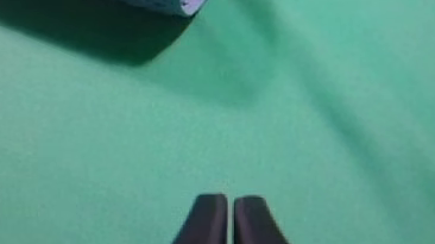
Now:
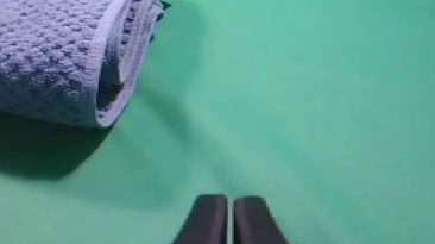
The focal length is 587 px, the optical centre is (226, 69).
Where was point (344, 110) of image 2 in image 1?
out of view
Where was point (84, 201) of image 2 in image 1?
[165, 91]
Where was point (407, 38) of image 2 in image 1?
out of view
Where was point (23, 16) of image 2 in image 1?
out of view
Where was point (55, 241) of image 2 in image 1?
[134, 128]
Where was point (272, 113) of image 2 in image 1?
[367, 17]
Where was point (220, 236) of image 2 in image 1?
on the gripper
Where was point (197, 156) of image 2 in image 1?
[284, 56]
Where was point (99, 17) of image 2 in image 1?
out of view
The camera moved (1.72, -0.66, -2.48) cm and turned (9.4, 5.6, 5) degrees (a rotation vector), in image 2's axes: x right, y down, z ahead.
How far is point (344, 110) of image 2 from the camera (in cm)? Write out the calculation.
In image 1: out of view, so can't triangulate
Depth: about 36.8 cm
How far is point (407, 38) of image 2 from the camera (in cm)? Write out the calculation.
In image 1: out of view, so can't triangulate
Depth: about 44.8 cm
